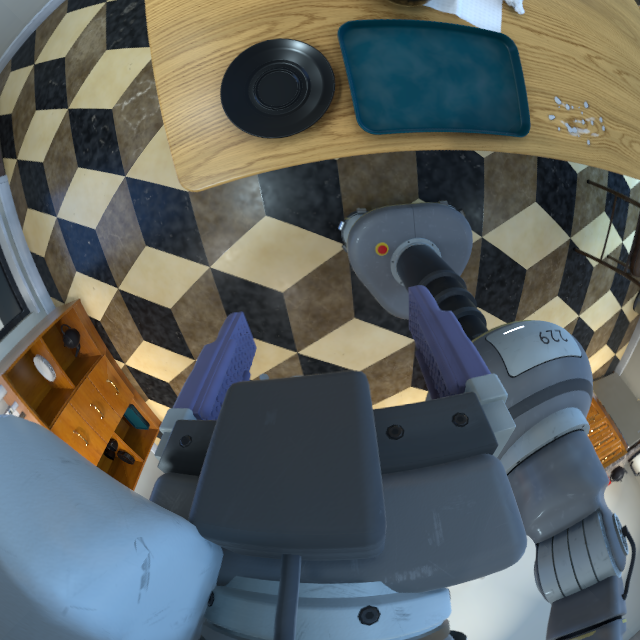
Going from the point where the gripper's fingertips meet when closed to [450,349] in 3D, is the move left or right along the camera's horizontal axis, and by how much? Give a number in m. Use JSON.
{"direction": "right", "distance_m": 0.046}

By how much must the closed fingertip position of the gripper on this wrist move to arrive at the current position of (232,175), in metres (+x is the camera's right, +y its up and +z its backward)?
(-0.136, 0.217, -0.201)

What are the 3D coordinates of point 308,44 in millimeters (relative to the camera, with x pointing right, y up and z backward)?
(-15, 367, -232)

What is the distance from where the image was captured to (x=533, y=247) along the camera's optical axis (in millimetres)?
1112

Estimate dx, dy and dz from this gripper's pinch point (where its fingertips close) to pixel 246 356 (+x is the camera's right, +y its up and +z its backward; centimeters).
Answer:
(-4.6, -2.1, 0.6)

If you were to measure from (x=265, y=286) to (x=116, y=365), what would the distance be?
140.1 centimetres

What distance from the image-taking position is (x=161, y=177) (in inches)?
38.86

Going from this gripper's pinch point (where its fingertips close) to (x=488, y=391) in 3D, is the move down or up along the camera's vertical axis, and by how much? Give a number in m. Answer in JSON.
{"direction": "down", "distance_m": 0.024}

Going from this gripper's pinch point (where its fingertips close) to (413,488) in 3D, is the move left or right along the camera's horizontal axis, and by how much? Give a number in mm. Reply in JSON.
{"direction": "right", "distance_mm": 16}

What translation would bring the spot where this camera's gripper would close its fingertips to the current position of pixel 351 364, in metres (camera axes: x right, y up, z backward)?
(0.178, -0.257, -1.401)

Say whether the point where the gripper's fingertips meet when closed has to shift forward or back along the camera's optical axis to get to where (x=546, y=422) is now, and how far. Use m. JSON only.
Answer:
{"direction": "forward", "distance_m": 0.088}

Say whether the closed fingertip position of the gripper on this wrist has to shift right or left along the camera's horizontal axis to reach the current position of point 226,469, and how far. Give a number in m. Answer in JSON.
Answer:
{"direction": "left", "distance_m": 0.020}

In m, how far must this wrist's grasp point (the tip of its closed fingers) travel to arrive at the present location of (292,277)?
1.14

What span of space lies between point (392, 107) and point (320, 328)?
1184 millimetres

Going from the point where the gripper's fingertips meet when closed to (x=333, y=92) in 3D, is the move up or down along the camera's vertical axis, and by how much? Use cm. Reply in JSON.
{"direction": "up", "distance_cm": 30.1}

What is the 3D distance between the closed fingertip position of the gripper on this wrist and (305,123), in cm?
30.2

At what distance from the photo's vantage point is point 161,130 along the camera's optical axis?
863 millimetres

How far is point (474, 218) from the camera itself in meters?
1.07

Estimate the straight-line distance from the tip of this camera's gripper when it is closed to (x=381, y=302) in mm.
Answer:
913

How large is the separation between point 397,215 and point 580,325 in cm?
178.9
